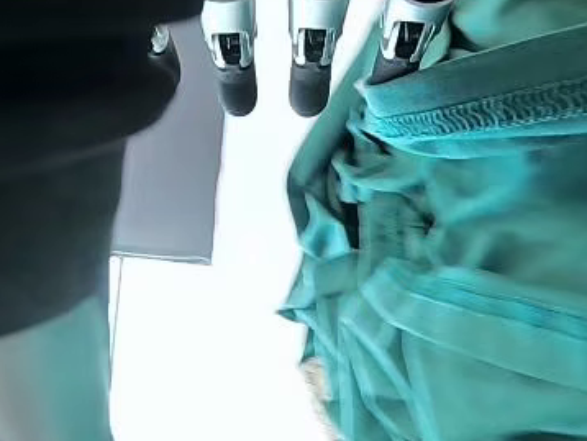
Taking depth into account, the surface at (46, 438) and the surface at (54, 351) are 13 millimeters apart.
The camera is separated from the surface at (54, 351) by 59 millimeters.
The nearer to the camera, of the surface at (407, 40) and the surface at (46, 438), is the surface at (46, 438).
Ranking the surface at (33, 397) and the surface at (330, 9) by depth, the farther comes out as the surface at (330, 9).
